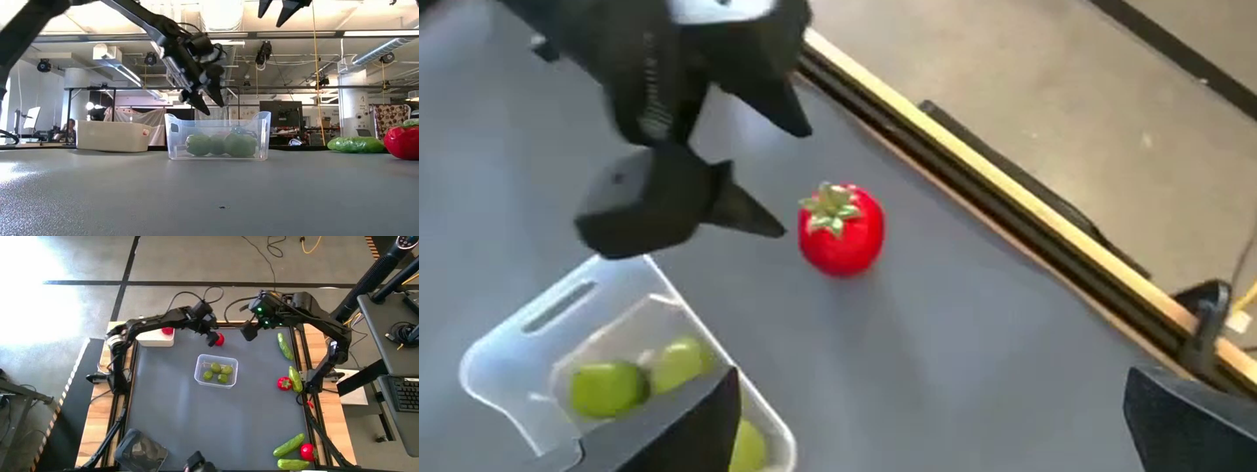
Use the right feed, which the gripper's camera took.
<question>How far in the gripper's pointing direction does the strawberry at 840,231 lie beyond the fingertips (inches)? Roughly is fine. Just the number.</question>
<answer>12</answer>
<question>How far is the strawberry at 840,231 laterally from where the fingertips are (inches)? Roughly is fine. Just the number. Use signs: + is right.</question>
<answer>-2</answer>
